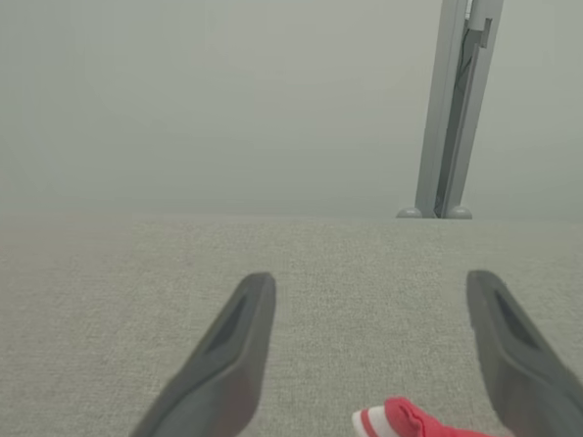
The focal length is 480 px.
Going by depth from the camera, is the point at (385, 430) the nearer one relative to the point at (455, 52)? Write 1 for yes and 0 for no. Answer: 1
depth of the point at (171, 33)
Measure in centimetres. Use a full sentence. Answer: Relative to the camera, the point at (171, 33) sits at a depth of 64.0 centimeters.
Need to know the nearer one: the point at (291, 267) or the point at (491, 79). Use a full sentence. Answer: Between the point at (291, 267) and the point at (491, 79), the one more in the foreground is the point at (291, 267).
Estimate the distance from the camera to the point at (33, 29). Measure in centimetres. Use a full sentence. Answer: In this image, the depth of the point at (33, 29) is roughly 65.8 centimeters.
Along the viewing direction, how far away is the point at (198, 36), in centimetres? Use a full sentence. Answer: The estimated depth of the point at (198, 36) from the camera is 63.8 centimeters.
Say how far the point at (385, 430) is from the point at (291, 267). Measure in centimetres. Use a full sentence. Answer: The vector from the point at (385, 430) to the point at (291, 267) has a length of 16.8 centimeters.
